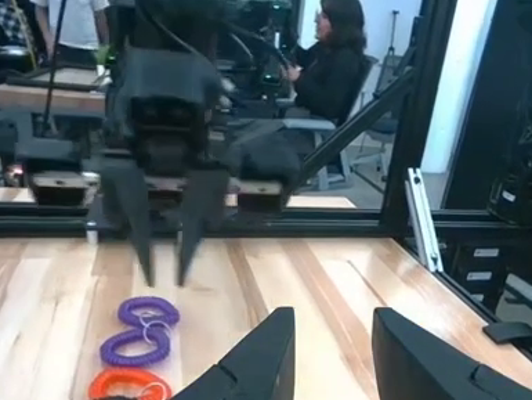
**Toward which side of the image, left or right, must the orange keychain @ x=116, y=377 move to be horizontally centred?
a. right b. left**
a. right

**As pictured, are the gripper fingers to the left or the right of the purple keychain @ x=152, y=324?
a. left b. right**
b. right

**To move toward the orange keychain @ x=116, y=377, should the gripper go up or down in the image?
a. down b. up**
a. down

